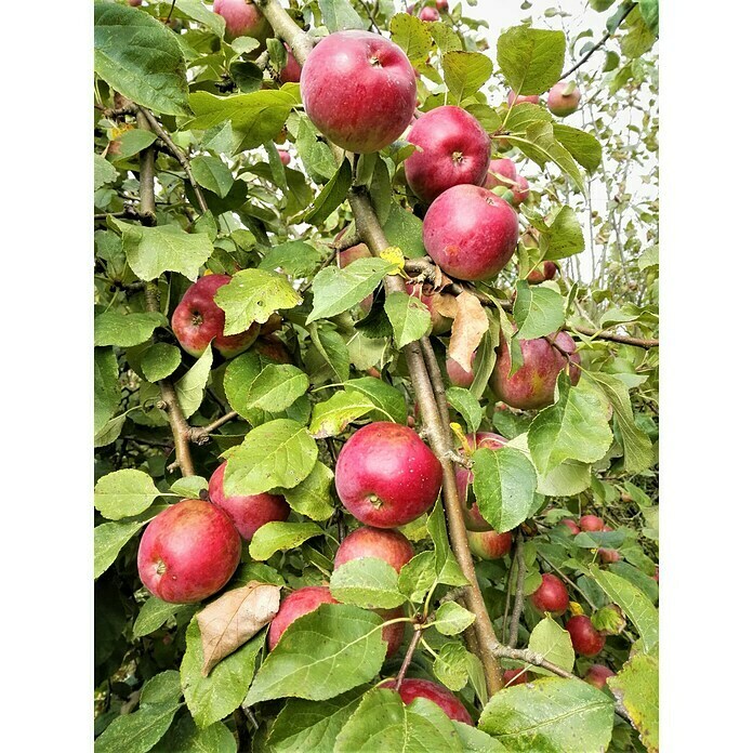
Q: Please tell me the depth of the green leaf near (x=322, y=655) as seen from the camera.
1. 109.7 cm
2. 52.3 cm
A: 2
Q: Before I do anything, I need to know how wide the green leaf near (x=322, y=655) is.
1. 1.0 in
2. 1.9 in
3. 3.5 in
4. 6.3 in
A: 2
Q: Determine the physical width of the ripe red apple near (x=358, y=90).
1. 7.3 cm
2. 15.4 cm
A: 1
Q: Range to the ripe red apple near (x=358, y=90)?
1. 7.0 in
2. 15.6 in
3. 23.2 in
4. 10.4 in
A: 3
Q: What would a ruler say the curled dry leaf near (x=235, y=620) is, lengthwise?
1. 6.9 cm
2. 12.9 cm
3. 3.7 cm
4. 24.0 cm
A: 1
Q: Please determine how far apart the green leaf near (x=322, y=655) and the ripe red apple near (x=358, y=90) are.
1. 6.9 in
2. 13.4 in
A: 2
